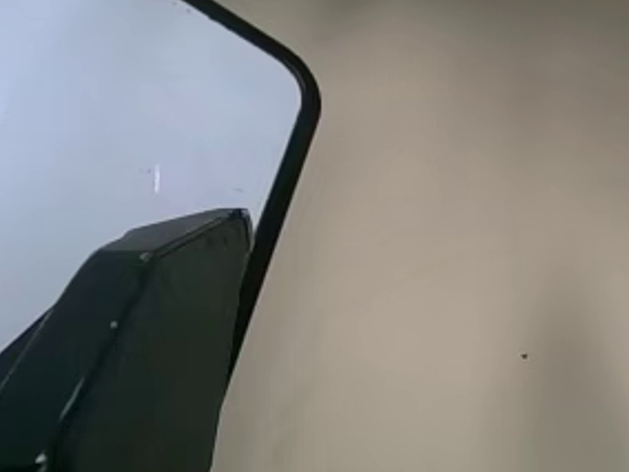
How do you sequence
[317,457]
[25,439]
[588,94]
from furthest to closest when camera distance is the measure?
[588,94]
[317,457]
[25,439]

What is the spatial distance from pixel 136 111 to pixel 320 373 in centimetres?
5.9

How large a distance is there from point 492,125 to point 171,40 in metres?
0.082

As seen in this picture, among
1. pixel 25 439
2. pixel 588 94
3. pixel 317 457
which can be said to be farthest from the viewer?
pixel 588 94

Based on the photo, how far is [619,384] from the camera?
0.533ft

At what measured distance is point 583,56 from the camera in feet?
0.729

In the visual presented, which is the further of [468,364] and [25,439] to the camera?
[468,364]

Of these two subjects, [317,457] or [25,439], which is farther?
[317,457]

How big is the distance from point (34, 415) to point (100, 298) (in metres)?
0.012

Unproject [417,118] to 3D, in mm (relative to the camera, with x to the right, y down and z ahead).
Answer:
(25, -29, 212)

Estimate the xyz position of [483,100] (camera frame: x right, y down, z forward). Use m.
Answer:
(0.042, -0.033, 0.213)

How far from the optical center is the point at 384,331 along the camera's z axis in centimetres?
17.5

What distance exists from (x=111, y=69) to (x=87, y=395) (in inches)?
3.76

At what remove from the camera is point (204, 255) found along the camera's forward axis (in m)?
0.089

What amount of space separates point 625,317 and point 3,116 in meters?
0.119

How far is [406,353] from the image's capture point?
172mm

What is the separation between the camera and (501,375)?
0.167 meters

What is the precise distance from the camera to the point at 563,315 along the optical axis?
6.84 inches

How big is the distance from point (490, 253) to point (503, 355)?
0.97 inches

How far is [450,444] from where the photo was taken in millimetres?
159

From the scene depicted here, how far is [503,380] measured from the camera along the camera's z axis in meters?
0.166

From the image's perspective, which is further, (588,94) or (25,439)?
(588,94)

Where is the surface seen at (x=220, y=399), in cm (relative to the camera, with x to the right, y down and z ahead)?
(-0.9, 1.7, 9.5)
